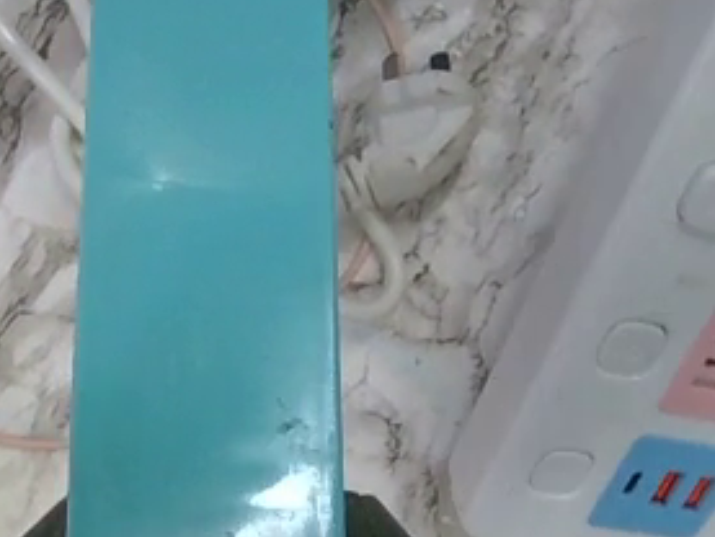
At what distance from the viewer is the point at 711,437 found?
0.268 m

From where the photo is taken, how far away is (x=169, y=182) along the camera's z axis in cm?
12.0

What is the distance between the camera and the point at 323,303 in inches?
4.63

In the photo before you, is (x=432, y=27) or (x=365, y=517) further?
(x=432, y=27)

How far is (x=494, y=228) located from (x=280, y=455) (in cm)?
23.1

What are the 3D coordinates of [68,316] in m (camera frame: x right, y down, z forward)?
(-0.096, 0.016, 0.328)

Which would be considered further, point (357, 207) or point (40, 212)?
point (40, 212)

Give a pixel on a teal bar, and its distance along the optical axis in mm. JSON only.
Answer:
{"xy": [207, 145], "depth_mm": 123}

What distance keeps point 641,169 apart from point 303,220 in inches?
5.03

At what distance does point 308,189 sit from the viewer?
12.3cm

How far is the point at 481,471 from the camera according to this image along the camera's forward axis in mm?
276

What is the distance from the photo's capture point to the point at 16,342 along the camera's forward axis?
0.325 metres

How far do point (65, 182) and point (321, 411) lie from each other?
0.788 feet

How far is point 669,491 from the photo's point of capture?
0.910 ft

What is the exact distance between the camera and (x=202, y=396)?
0.366 ft

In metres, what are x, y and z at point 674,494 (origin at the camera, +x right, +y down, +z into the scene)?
(0.086, 0.062, 0.278)

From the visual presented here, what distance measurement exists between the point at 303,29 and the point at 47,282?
0.728 ft

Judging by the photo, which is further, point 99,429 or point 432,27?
point 432,27
